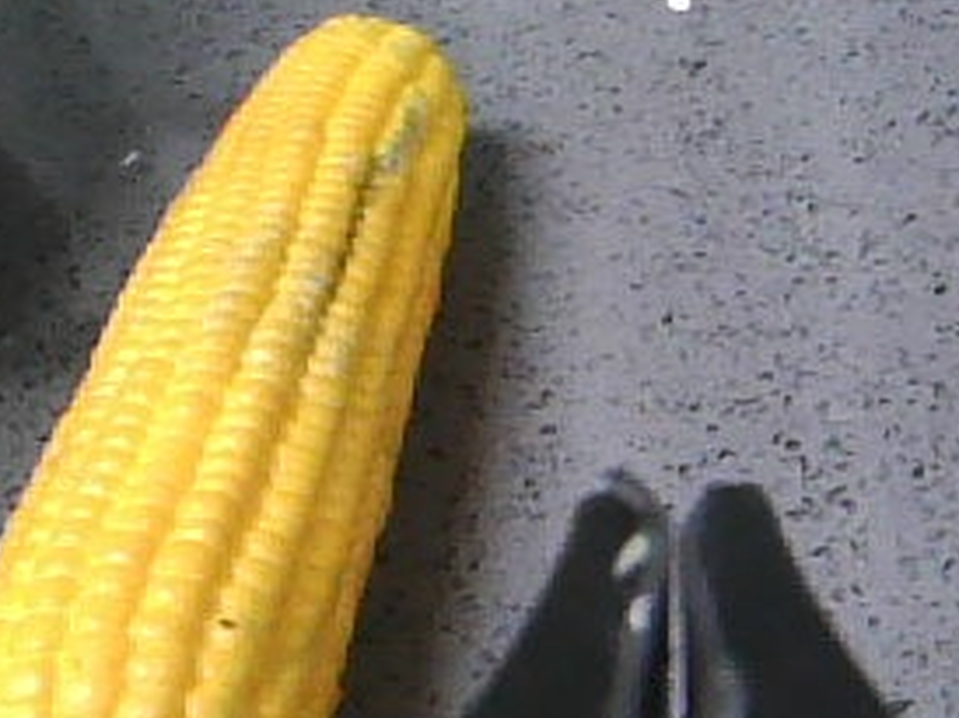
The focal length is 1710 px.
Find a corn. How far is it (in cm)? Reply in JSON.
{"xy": [141, 681], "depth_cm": 20.4}
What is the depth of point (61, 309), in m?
0.32
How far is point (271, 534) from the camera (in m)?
0.22
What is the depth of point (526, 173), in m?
0.34
